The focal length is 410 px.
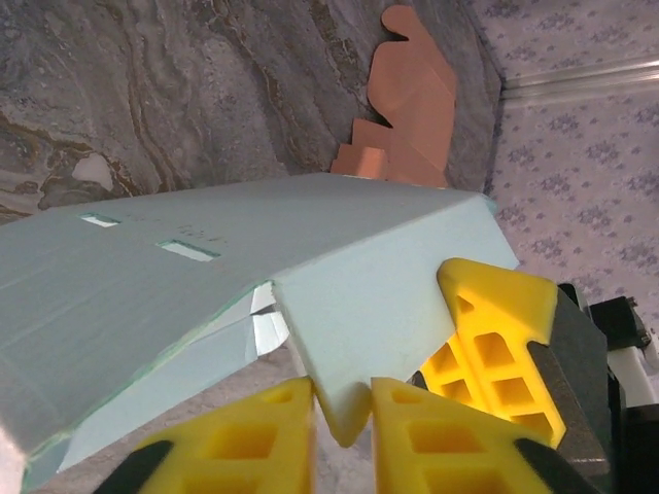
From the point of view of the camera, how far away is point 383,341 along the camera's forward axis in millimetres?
105

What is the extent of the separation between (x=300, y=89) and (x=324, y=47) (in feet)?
0.173

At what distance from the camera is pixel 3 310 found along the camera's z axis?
0.296 feet

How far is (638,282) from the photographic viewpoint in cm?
60.7

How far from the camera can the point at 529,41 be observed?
0.666 metres

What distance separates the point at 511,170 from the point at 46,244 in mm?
783

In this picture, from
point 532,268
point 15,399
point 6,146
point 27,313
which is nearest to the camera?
point 15,399

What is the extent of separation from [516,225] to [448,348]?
0.673m

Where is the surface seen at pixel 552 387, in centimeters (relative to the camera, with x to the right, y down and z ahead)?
(6.1, 3.9, 11.2)

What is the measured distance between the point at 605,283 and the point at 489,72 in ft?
1.291

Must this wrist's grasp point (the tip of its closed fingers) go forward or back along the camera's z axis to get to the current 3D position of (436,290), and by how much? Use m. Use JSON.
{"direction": "forward", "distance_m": 0.038}

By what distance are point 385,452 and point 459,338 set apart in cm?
7.7

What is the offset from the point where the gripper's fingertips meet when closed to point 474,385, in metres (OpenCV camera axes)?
(0.043, 0.009, 0.035)

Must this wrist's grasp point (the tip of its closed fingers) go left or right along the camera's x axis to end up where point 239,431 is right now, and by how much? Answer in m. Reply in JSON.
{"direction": "left", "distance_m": 0.018}

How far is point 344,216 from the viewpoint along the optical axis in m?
0.139

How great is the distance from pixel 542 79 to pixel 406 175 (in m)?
0.481

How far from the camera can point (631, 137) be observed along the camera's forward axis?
65.9 centimetres

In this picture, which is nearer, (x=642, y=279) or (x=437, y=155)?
(x=437, y=155)

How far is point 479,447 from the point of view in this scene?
6.2cm

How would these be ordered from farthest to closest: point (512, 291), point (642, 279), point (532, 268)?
point (532, 268), point (642, 279), point (512, 291)

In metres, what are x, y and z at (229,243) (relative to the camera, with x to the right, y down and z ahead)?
(-0.031, -0.001, 0.118)

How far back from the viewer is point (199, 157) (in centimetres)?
27.7

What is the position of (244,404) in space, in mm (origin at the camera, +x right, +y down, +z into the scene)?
(-17, 30, 76)

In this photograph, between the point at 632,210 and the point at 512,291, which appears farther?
the point at 632,210

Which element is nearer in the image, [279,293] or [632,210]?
[279,293]

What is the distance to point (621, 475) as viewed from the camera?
120 millimetres

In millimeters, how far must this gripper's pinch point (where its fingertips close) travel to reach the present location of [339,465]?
395
